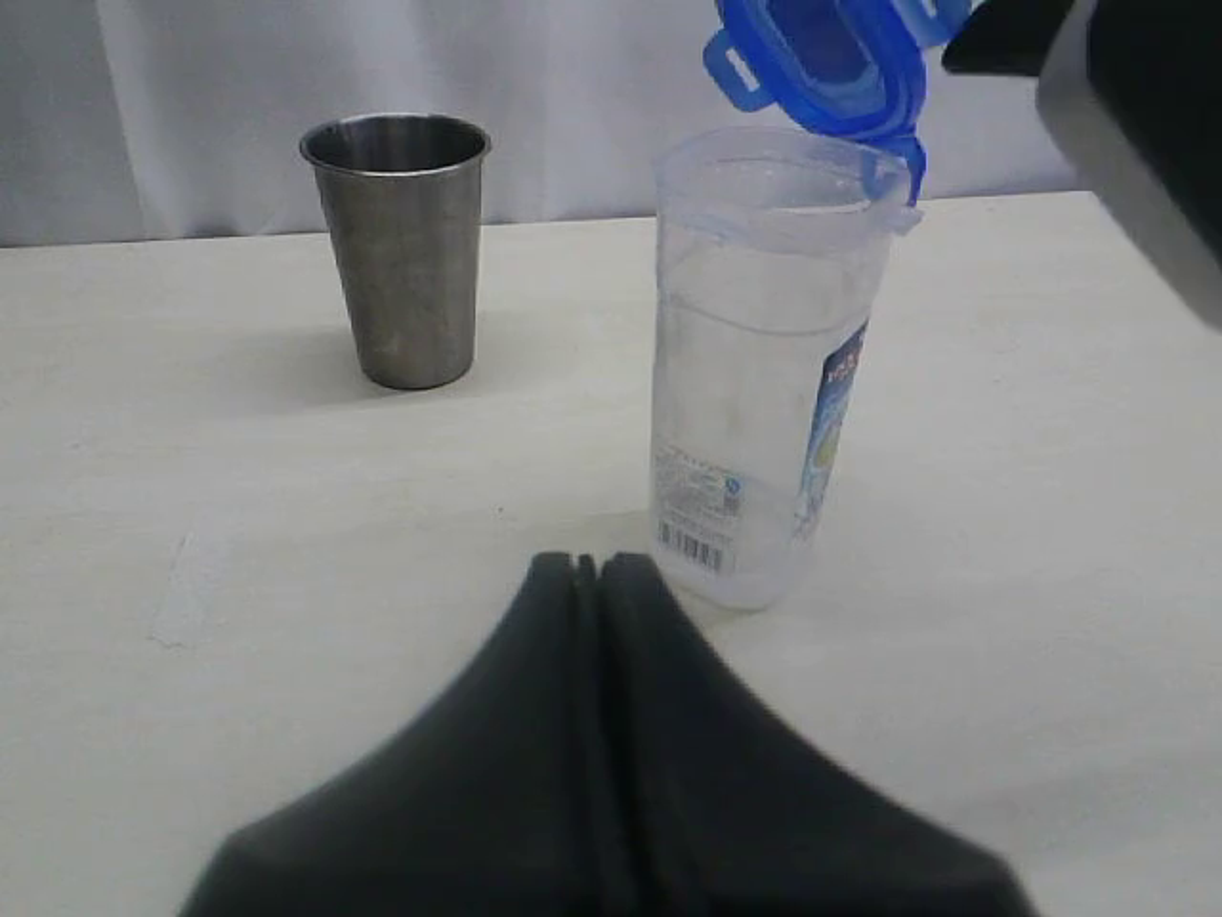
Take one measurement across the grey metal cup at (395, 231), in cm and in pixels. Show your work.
True span ~ 14.0 cm
Opposite edges: (395, 115), (395, 386)
Apparent span = 386 - 115 = 271 px
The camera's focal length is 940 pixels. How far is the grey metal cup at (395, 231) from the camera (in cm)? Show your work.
Depth = focal length * true span / apparent span = 940 * 14.0 / 271 = 48.6 cm
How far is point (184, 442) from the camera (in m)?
0.452
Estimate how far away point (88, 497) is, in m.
0.415
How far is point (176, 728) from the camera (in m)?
0.317
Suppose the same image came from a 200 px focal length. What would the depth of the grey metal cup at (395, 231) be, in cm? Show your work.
Depth = focal length * true span / apparent span = 200 * 14.0 / 271 = 10.3 cm
